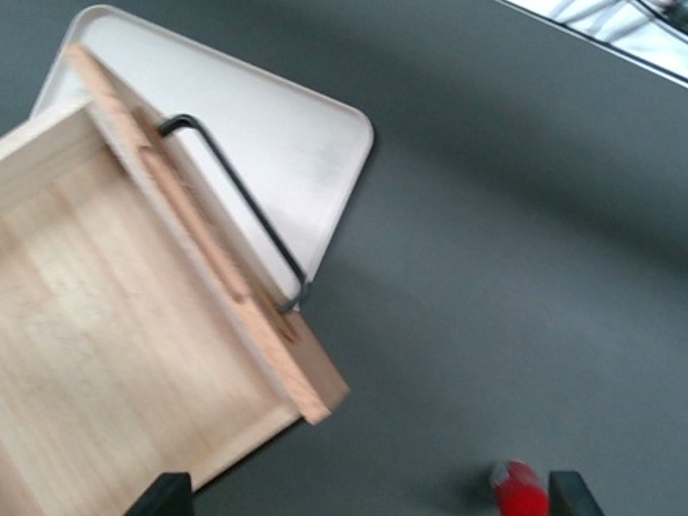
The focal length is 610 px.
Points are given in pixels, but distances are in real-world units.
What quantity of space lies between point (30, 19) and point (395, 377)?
0.605 m

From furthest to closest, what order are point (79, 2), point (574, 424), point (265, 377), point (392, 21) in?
point (79, 2), point (392, 21), point (574, 424), point (265, 377)

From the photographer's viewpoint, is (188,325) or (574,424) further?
(574,424)

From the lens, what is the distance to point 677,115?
2.174 feet

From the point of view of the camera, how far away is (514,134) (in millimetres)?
683

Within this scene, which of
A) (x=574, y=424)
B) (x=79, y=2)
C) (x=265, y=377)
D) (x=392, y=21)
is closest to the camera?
(x=265, y=377)

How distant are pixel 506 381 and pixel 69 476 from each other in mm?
439

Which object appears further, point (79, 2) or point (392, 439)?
point (79, 2)

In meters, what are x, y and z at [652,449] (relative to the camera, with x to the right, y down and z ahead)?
(0.349, 0.216, 0.644)

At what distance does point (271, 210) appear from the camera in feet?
2.334

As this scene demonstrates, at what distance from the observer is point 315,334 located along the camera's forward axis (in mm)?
697

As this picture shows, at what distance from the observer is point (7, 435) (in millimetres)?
506

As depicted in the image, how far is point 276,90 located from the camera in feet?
2.362

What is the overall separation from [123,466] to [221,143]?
378 mm

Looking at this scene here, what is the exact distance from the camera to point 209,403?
0.493 metres

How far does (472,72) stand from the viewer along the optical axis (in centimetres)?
69.3

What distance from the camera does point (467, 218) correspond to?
684 millimetres

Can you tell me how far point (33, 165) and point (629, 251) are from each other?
0.590m

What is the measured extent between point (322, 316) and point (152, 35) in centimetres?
38.8

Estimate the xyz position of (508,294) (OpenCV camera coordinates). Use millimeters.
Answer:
(188, 41, 673)

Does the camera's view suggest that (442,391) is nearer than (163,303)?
No

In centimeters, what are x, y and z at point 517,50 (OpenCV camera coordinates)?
(20.2, -24.0, 68.8)

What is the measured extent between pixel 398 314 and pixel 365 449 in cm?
15.8
